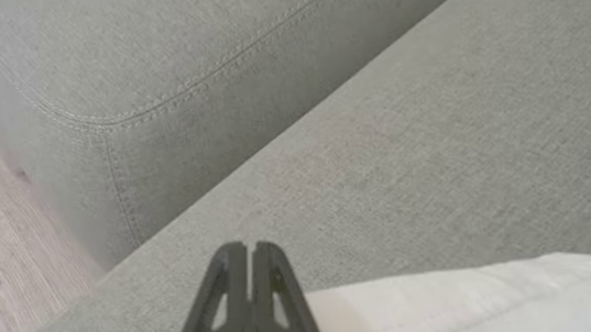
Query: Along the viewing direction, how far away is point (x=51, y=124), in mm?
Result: Around 379 mm.
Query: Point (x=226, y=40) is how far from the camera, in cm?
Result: Around 37.6 cm.
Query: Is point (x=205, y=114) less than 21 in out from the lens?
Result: Yes.
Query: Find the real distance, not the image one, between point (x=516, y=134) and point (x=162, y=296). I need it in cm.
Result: Around 16.6 cm.
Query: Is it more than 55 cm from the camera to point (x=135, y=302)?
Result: No.
